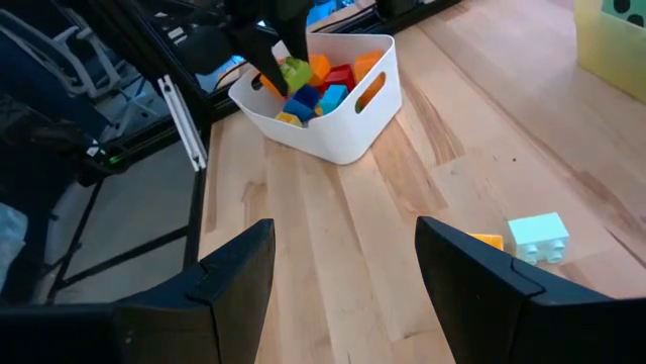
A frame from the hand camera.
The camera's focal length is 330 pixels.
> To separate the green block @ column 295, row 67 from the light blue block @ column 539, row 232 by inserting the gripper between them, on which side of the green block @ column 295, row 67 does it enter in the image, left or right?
right
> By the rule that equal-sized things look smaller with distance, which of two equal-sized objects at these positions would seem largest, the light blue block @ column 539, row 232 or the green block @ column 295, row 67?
the light blue block
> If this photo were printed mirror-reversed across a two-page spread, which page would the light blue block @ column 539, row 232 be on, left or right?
left
